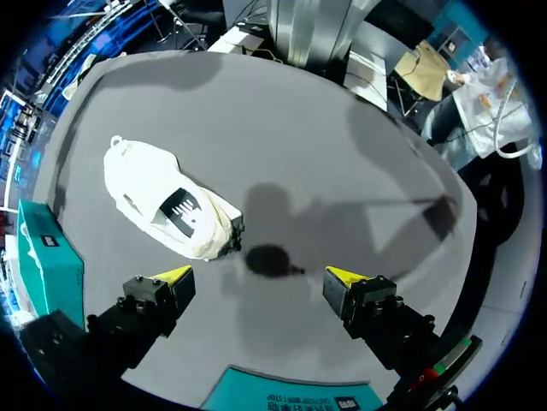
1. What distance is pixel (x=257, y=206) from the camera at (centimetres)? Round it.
Somewhere near 28 cm.
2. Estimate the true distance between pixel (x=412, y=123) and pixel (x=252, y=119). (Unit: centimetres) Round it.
roughly 164 cm
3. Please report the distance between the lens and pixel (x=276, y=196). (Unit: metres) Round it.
The depth is 0.28 m.
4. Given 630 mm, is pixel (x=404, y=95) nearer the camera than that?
nope
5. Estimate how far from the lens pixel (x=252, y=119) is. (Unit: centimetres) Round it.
Its depth is about 29 cm.
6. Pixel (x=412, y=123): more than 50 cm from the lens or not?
yep
